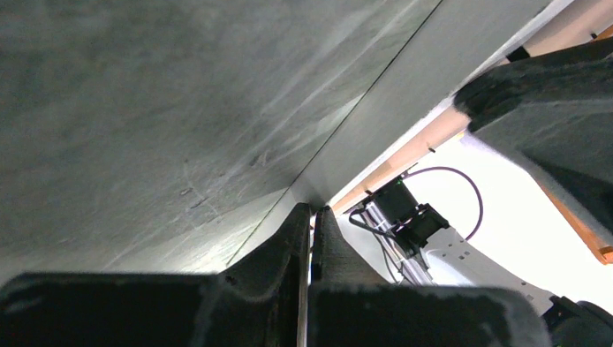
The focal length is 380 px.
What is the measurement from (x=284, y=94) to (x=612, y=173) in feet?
0.320

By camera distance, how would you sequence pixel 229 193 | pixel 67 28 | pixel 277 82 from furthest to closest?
pixel 229 193 > pixel 277 82 > pixel 67 28

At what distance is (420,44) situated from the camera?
0.274ft

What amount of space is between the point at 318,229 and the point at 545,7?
0.255 ft

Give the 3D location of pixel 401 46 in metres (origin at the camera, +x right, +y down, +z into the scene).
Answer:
(0.021, -0.028, 0.083)

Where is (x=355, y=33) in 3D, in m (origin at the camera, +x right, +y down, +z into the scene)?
(0.008, -0.023, 0.062)

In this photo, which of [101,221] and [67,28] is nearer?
[67,28]

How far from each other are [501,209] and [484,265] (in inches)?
14.31

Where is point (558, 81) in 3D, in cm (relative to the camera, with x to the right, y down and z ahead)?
(5.1, -1.9, 7.3)

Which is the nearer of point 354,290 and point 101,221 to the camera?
point 354,290

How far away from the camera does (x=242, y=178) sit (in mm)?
100

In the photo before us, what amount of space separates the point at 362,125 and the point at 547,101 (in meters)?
0.049

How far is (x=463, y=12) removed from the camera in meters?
0.074

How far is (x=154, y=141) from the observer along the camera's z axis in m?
0.053

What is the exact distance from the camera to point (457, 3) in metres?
0.074

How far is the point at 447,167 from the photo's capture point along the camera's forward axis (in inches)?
34.12

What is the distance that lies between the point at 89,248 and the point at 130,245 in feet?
0.047

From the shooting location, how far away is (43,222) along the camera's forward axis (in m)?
0.055

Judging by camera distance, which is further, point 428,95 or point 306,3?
point 428,95

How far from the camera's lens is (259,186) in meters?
0.122

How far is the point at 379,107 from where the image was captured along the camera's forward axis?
0.101 metres

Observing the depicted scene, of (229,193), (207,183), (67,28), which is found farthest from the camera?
(229,193)
